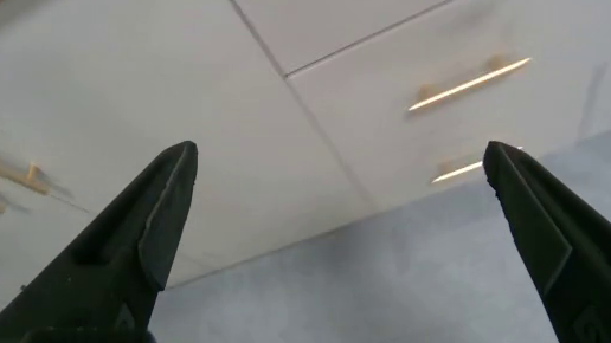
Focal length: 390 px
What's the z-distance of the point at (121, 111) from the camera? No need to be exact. Approximately 469 millimeters
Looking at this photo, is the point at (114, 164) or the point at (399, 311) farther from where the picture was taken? The point at (399, 311)
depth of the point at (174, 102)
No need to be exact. Approximately 473 millimeters
